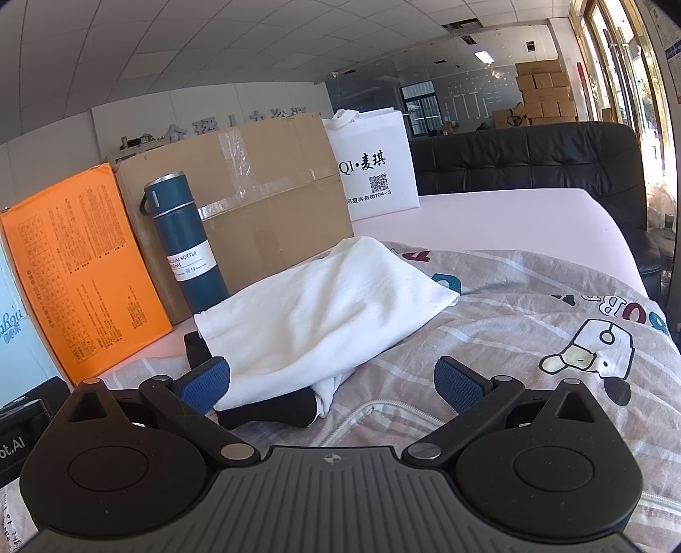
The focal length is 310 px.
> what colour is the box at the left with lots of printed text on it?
The box is orange.
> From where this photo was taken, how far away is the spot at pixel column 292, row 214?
0.586 m
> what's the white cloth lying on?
grey printed fabric on a table
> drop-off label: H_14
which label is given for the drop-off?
The drop-off label is H_14.
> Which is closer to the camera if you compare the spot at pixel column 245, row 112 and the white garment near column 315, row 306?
the white garment near column 315, row 306
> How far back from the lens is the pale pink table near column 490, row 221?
0.544 m
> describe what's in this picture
A gripper faces a table with a white cloth lying on a grey printed fabric, with a bottle, boxes and a paper bag behind it.
